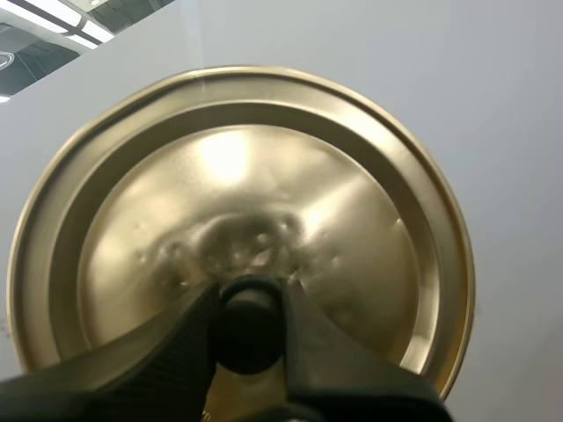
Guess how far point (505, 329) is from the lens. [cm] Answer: approximately 32.4cm
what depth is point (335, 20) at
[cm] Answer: approximately 30.1cm
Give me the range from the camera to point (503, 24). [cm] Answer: approximately 30.7cm
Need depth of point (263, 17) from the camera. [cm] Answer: approximately 30.0cm
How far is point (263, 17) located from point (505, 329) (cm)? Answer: approximately 36.7cm
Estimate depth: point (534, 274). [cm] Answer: approximately 32.6cm
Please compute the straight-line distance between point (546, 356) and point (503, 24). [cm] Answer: approximately 31.5cm
